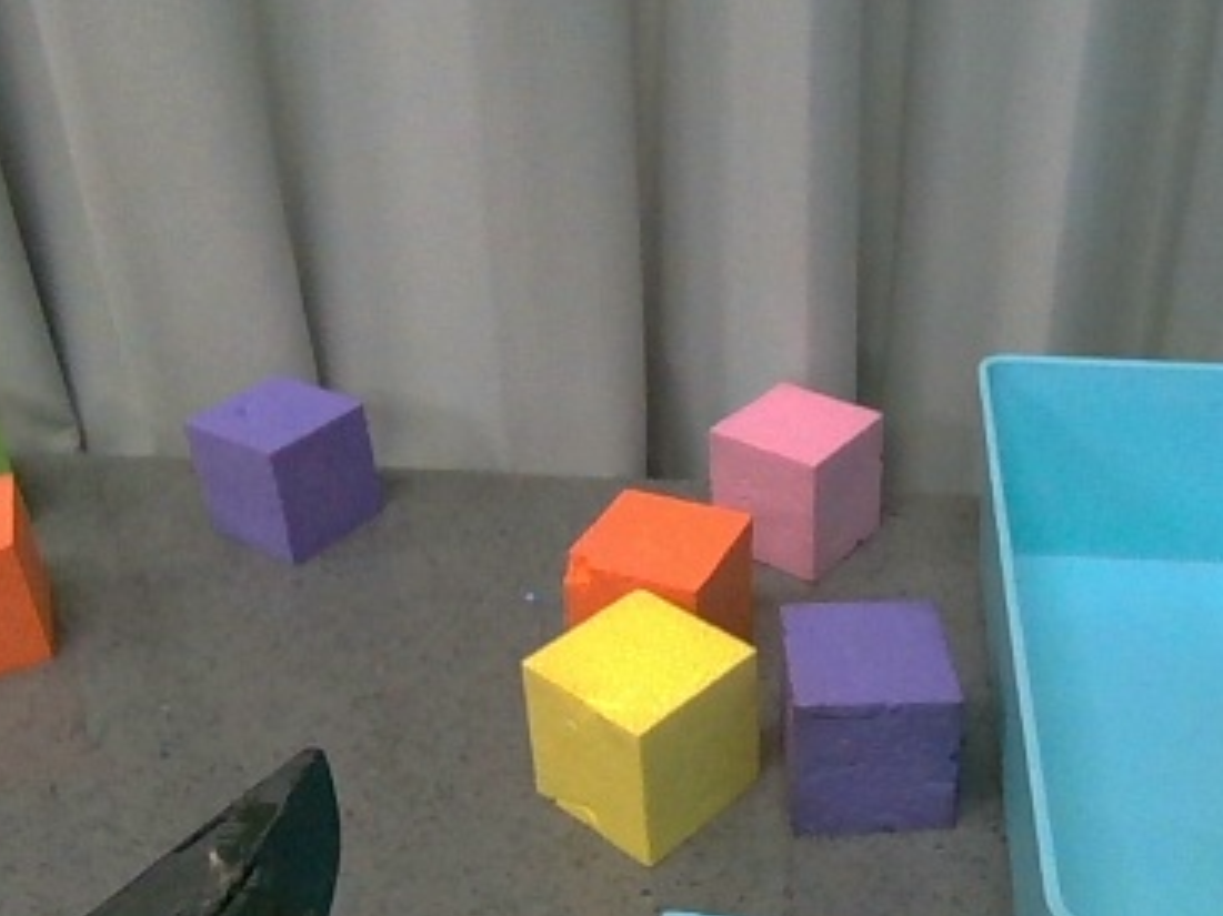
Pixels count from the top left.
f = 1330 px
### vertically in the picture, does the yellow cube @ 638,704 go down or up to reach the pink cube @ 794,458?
Up.

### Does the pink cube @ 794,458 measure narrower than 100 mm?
Yes.

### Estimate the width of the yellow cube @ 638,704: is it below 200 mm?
Yes.

